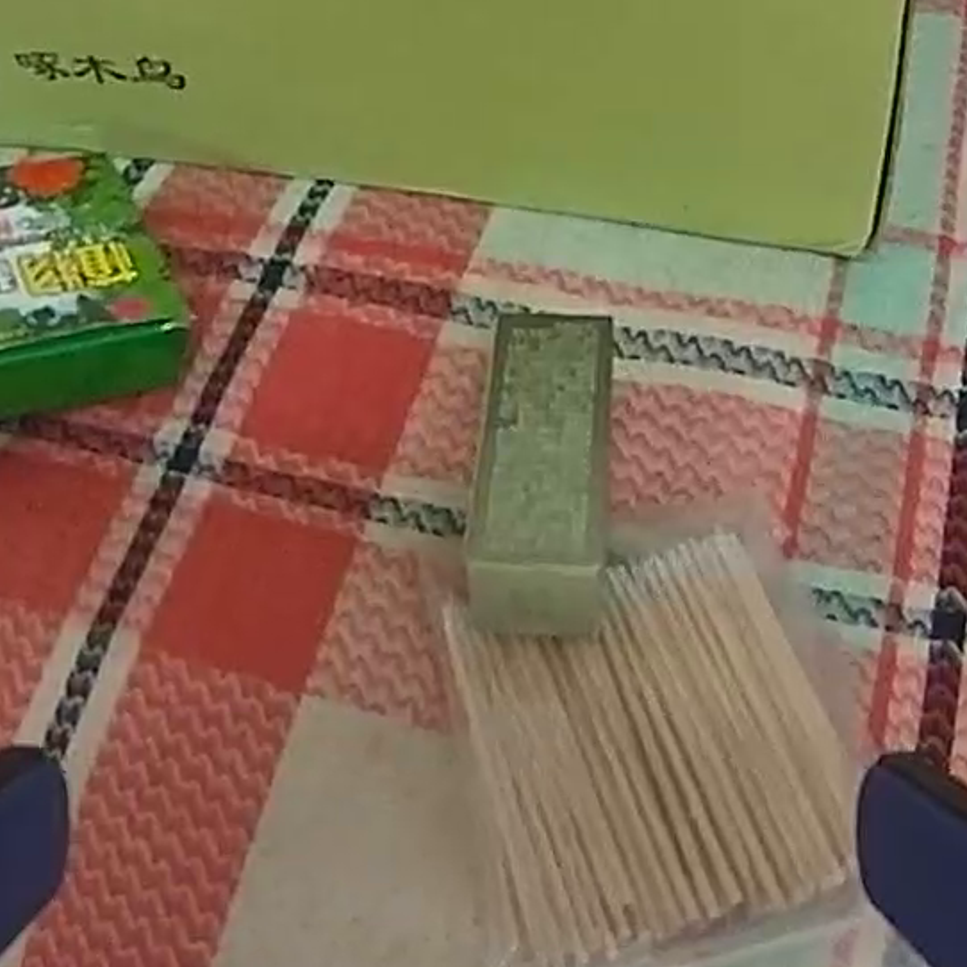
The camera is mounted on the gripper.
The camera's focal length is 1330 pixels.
1. How wide do my fingers need to spread to hold the small grey-green box at x=537, y=536?
23 millimeters
2. How far is the green storage box at x=607, y=54 away from the small grey-green box at x=537, y=536?
97 millimeters
3. Depth to the small grey-green box at x=537, y=536, please.
222 millimeters
